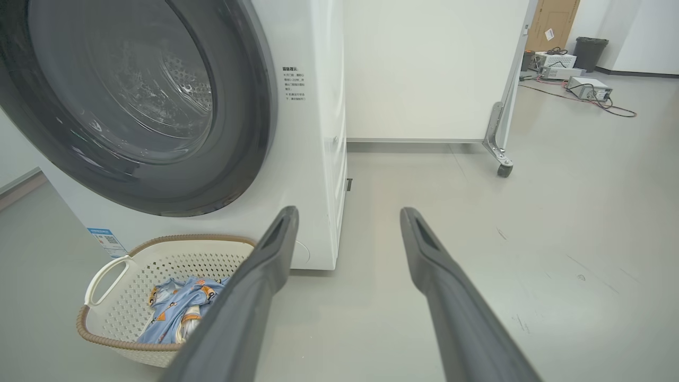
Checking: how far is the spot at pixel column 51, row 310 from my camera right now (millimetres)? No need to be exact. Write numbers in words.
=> Five hundred fifty-three millimetres.
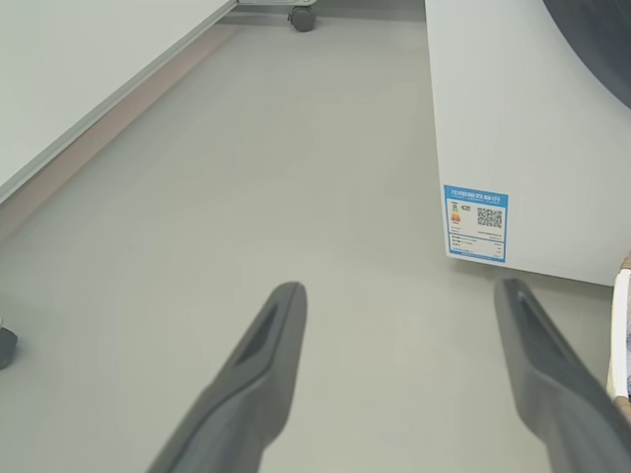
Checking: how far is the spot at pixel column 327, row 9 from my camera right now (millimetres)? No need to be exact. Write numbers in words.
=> Nine hundred thirteen millimetres.
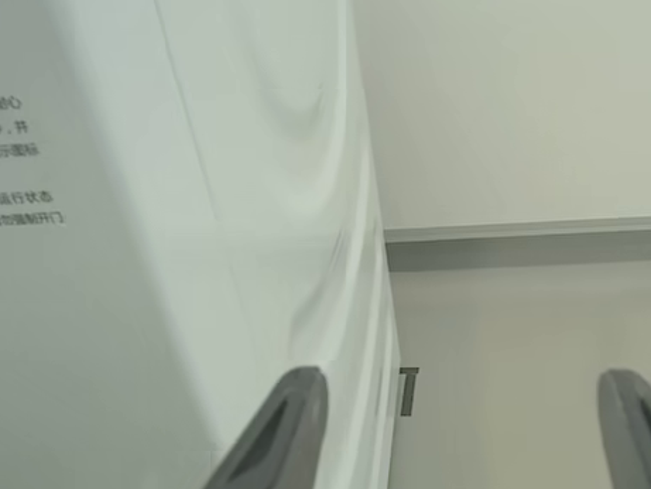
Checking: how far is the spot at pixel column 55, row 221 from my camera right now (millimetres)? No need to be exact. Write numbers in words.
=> Two hundred four millimetres.
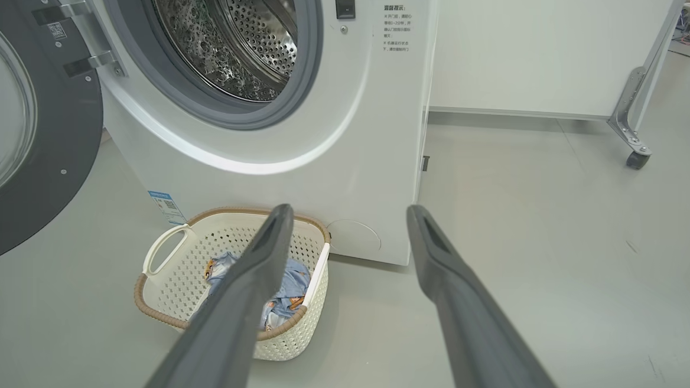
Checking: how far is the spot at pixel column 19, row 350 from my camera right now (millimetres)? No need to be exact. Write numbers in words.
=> Five hundred five millimetres.
